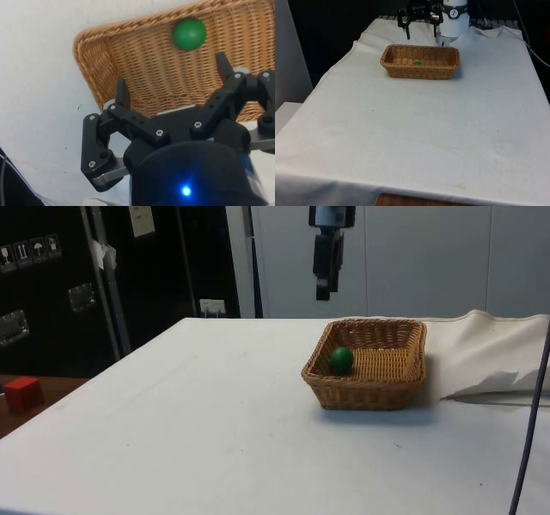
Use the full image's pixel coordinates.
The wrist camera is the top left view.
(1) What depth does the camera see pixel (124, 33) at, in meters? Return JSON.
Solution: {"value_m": 0.381}
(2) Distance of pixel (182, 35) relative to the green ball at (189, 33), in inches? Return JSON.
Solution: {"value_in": 0.4}
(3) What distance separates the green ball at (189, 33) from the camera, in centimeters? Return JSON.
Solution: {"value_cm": 33.2}
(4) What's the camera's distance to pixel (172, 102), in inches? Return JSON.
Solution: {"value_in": 17.5}
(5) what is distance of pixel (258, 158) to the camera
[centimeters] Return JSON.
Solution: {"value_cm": 52.1}
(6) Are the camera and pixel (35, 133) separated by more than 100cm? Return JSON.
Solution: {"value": false}
